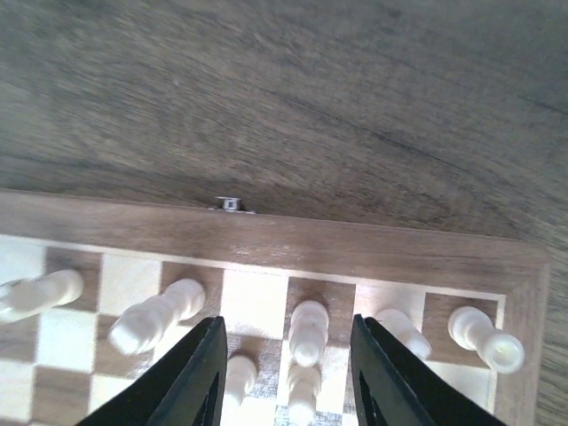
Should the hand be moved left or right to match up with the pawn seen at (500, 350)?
Right

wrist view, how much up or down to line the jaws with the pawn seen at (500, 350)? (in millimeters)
23 millimeters down

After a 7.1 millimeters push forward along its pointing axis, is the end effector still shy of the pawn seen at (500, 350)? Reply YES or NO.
YES

